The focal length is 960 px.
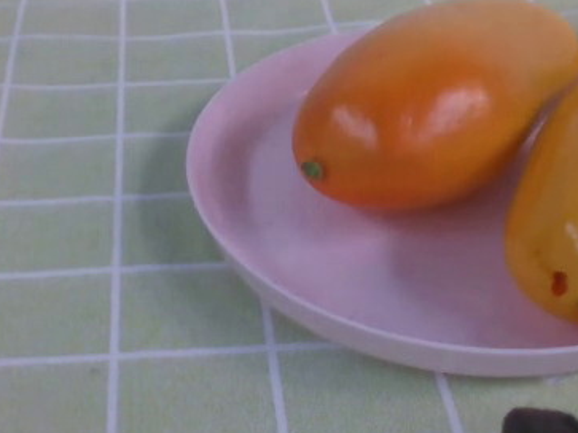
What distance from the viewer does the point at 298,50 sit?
1.285 feet

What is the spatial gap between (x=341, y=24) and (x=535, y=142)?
0.552 feet

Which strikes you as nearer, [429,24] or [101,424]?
[101,424]

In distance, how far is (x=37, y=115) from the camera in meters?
0.386

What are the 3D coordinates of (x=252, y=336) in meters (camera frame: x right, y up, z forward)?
(-0.011, -0.037, 0.293)

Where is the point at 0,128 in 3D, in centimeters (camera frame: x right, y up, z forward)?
(-11.5, 3.5, 37.9)

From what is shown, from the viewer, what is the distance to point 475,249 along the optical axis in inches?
12.75

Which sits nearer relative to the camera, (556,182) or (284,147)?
(556,182)

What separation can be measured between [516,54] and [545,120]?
2.3 centimetres

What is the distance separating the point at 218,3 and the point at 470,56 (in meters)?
0.184

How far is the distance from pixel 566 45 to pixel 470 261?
85mm

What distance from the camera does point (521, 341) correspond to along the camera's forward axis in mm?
292

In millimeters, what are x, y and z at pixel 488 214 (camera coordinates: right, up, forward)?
(67, 1, 336)

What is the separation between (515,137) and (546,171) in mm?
34

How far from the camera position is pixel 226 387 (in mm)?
277

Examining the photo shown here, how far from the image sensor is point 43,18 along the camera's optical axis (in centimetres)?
44.9

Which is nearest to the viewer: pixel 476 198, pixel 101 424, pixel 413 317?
pixel 101 424

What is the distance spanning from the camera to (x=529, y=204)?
0.917 ft

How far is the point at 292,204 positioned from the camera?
0.341m

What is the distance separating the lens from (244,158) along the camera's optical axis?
14.15 inches

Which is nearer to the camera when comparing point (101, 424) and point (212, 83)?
point (101, 424)

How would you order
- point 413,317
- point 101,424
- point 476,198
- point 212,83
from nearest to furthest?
point 101,424 < point 413,317 < point 476,198 < point 212,83

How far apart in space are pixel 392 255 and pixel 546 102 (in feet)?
0.226
